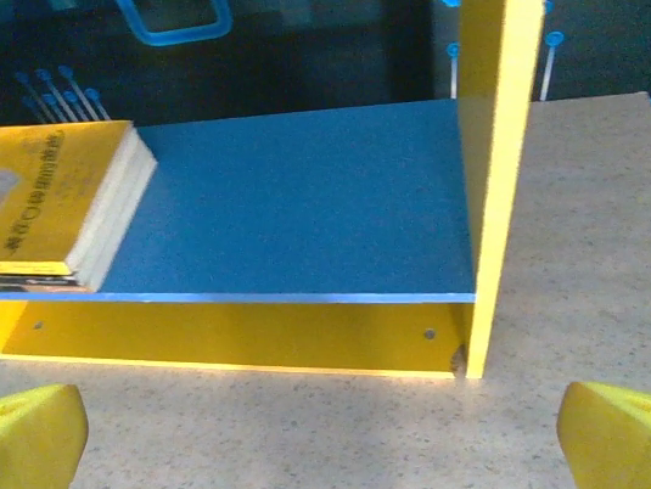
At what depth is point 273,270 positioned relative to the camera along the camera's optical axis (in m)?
0.346

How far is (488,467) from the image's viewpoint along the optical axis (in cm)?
37.3

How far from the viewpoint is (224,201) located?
1.301 ft

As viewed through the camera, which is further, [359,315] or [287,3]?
[287,3]

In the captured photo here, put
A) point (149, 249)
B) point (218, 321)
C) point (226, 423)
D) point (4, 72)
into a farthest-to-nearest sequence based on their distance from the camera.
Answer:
point (4, 72), point (218, 321), point (226, 423), point (149, 249)

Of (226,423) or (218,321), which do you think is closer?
(226,423)

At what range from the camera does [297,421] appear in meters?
0.422

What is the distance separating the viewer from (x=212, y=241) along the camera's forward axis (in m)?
0.373

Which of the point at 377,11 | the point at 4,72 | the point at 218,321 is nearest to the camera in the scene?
the point at 218,321

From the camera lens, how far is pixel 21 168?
396 mm

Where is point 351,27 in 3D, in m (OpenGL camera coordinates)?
(0.030, 0.256, -0.554)

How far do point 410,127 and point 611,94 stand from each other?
0.345 m

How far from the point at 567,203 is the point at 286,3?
0.383m

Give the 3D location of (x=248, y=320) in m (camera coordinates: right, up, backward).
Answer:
(-0.077, -0.076, -0.479)

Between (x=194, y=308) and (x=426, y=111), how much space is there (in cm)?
30.4

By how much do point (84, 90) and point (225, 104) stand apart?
0.206 meters

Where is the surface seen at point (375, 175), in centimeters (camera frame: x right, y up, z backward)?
(4.0, 5.5, -38.2)

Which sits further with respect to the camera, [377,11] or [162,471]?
[377,11]

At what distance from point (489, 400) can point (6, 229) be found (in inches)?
16.23

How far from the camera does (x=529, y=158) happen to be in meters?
0.548

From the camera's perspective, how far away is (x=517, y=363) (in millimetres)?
416

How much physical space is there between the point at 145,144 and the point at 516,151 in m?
0.371

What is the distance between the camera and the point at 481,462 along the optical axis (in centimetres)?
37.6
